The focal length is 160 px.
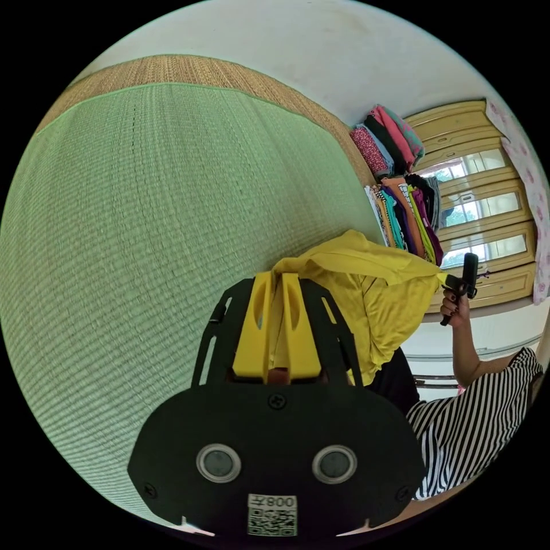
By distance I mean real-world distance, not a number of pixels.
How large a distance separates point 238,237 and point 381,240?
52.7 centimetres

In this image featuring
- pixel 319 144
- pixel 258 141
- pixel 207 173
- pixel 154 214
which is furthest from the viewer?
pixel 319 144

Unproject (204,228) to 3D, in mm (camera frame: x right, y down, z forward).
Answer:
(-65, -46, 131)

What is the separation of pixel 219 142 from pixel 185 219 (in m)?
0.118

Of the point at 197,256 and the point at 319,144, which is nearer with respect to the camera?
the point at 197,256

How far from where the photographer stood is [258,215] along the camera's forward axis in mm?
169

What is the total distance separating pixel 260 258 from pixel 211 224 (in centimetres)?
6.0

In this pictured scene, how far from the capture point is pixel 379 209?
0.468 meters

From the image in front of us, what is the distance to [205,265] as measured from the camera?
0.422ft

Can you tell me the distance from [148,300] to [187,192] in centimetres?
10.0

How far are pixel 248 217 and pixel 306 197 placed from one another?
0.394ft

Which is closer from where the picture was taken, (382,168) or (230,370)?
(230,370)

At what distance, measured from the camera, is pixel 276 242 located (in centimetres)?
18.1

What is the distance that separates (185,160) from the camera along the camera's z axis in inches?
4.70

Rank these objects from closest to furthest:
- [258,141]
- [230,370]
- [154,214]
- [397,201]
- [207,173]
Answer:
1. [230,370]
2. [154,214]
3. [207,173]
4. [258,141]
5. [397,201]

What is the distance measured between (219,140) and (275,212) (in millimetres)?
120

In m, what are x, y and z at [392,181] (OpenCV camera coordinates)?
(0.399, -0.341, 0.411)

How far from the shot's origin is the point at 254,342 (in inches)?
2.84

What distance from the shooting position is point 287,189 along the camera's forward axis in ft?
0.679

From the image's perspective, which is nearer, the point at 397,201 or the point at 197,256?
the point at 197,256

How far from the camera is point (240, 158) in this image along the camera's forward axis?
16.3 centimetres

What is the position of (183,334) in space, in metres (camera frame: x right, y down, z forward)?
(-0.073, 0.042, 0.109)

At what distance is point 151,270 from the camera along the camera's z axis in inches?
3.93
